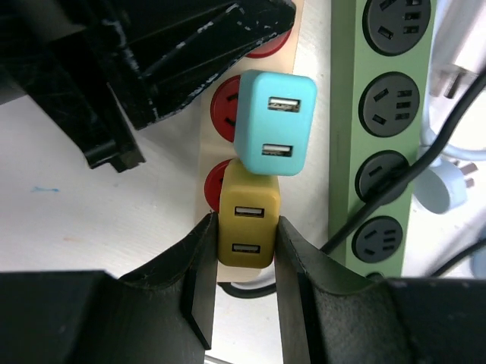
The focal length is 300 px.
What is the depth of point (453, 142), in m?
0.227
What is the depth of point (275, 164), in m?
0.128
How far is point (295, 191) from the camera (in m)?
0.214
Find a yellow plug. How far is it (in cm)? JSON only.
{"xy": [250, 196], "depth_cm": 12.8}
